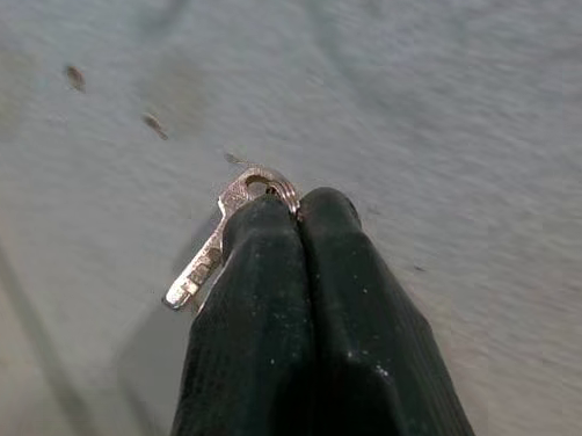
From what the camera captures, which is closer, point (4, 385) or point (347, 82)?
point (347, 82)

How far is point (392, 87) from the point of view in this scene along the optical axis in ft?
0.326

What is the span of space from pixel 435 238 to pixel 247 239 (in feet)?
0.145

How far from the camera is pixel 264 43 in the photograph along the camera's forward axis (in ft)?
0.362

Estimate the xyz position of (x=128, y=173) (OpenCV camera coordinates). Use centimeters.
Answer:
(-5.6, -1.5, 15.8)

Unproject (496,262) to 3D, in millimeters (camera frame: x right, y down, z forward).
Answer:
(44, 9, 104)

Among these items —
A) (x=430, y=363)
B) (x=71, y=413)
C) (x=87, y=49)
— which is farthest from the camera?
(x=71, y=413)

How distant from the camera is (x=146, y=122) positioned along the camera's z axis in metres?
0.143

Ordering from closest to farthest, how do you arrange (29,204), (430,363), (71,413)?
(430,363), (29,204), (71,413)

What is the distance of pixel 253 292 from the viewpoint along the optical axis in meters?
0.065

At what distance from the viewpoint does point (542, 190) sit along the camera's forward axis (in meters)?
0.094

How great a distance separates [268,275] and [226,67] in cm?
7.0

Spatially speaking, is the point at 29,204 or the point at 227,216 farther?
the point at 29,204

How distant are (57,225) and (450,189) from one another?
163mm

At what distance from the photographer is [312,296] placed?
71 mm

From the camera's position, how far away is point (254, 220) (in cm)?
10.0

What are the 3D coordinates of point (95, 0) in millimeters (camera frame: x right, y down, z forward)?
(-57, -64, 132)

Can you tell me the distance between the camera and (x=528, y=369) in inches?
4.44

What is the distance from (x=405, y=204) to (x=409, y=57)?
31 millimetres

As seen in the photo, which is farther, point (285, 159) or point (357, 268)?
point (285, 159)

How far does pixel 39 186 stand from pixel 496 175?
0.568 feet

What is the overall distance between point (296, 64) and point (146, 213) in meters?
0.081

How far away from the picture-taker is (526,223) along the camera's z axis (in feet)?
0.321
